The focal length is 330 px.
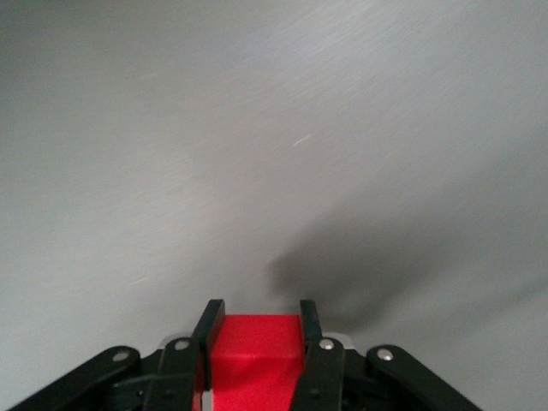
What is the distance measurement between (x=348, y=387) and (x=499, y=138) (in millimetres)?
131

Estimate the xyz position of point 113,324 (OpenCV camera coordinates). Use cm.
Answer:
(-9.7, 7.0, 19.5)

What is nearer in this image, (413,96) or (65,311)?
(413,96)

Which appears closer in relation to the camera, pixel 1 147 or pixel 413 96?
pixel 413 96

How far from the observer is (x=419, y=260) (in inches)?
6.54

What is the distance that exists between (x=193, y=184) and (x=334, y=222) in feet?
0.252

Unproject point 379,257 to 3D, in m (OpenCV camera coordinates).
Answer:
(0.053, 0.026, 0.168)

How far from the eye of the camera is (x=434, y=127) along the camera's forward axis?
0.513ft

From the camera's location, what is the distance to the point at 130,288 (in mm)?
190

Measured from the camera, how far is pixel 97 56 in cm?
17.4

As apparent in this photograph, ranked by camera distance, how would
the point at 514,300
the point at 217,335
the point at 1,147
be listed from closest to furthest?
1. the point at 217,335
2. the point at 514,300
3. the point at 1,147

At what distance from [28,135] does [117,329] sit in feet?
0.401

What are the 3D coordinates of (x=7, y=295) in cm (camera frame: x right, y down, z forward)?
(-16.6, 5.5, 20.3)

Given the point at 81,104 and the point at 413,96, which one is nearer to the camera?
the point at 413,96

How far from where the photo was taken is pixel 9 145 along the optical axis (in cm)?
18.8

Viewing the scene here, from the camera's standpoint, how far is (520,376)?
0.168 meters

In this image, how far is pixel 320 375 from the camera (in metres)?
0.093

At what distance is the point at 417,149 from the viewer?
15.9cm

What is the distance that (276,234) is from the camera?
17.4 centimetres

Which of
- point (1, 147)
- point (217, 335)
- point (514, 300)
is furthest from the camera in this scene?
point (1, 147)

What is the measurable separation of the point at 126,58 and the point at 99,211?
3.32 inches

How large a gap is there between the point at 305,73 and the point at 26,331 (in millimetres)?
226

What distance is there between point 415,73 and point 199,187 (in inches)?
4.75
